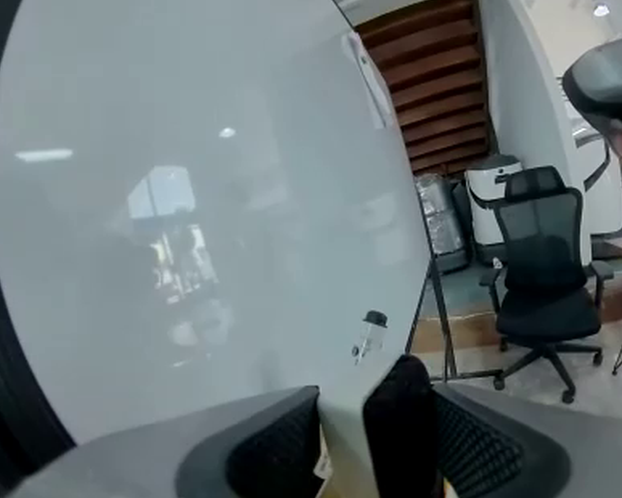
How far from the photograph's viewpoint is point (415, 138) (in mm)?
2490

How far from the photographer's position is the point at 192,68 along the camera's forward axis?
0.473ft

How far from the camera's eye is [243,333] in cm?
15.2

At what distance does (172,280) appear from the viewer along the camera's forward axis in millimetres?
119

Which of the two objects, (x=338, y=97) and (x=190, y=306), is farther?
(x=338, y=97)

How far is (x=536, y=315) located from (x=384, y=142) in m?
1.082

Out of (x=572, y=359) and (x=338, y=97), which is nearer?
(x=338, y=97)

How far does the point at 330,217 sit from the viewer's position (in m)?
0.285

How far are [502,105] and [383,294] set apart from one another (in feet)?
8.998

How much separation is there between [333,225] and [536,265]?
1.430m

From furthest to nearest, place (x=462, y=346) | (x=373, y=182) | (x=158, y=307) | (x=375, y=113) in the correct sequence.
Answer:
(x=462, y=346) → (x=375, y=113) → (x=373, y=182) → (x=158, y=307)

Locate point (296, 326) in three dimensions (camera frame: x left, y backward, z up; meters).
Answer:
(0.013, -0.198, -0.064)

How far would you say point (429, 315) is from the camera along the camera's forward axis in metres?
1.640

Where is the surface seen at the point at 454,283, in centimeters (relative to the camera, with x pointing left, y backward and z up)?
(-134.5, -202.1, -32.7)

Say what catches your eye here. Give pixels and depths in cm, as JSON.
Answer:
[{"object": "office chair", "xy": [550, 288], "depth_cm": 92.0}, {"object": "whiteboard", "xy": [200, 151], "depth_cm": 14.6}, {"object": "eraser", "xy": [399, 473], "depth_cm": 7.6}]

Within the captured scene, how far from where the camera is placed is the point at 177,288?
0.120 m

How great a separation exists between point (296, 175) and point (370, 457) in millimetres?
227

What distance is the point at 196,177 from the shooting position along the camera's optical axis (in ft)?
0.467
